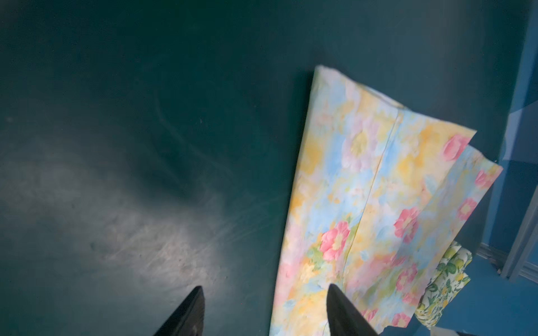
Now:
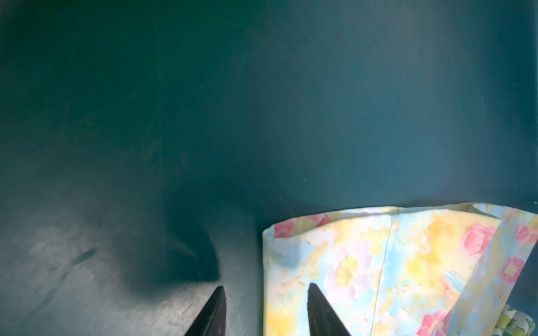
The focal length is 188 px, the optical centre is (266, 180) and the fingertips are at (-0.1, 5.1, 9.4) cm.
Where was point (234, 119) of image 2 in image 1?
out of view
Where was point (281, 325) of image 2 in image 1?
[315, 154]
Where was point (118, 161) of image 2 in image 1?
out of view
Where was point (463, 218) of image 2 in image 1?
[448, 129]
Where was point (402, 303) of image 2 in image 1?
[388, 197]
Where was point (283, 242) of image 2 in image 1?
[332, 72]
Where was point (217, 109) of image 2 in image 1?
out of view
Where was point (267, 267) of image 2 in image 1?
[315, 95]
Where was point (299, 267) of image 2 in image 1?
[335, 108]
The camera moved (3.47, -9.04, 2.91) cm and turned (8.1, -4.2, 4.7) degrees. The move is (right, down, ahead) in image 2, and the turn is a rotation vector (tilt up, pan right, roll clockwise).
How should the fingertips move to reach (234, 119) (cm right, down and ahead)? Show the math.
In image 1: out of view, so can't triangulate
Depth ≈ 9.3 cm
Right of the camera ≈ -1.6 cm
Down from the camera ≈ -2.8 cm
Offset = (right, down, depth) - fingertips = (-1.6, -2.8, 9.3) - (-0.1, 5.1, 9.4) = (-1.5, -7.9, -0.1) cm
Would the fingertips close on that exact spot? no
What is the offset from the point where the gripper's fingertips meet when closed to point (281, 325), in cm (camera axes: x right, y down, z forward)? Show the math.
In image 1: (315, 154)
Lens distortion: small, but non-square pixels can throw off triangulation
Depth ≈ 11.8 cm
Right of the camera ≈ 1.0 cm
Down from the camera ≈ 8.5 cm
Offset = (right, down, depth) - fingertips = (1.0, 8.5, 11.8) - (-0.1, 5.1, 9.4) = (1.1, 3.4, 2.4) cm
Would the fingertips close on that exact spot? no
